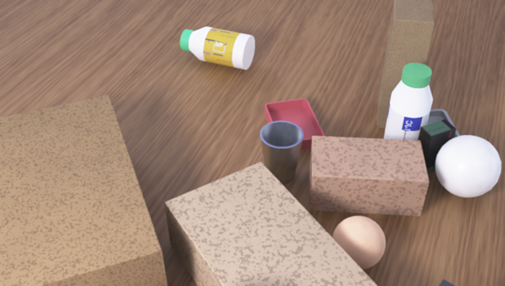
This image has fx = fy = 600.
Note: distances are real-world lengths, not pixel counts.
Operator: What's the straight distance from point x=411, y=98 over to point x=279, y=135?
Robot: Roughly 149 mm
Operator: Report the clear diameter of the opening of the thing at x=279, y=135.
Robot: Roughly 42 mm
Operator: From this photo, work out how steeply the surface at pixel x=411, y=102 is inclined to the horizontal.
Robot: Roughly 68 degrees
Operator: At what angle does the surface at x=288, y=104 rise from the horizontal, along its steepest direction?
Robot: Roughly 89 degrees
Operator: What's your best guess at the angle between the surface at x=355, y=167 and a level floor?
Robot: Roughly 0 degrees
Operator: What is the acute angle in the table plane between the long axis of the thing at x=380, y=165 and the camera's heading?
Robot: Roughly 85 degrees
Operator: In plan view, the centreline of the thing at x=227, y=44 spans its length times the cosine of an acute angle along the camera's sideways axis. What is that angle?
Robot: Roughly 21 degrees
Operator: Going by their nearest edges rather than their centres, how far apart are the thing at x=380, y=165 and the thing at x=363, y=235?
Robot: Roughly 37 mm
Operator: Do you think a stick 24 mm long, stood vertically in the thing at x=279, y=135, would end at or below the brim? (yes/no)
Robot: Yes
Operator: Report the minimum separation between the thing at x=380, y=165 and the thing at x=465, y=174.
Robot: Roughly 17 mm
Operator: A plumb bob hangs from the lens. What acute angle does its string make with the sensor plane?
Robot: Roughly 40 degrees
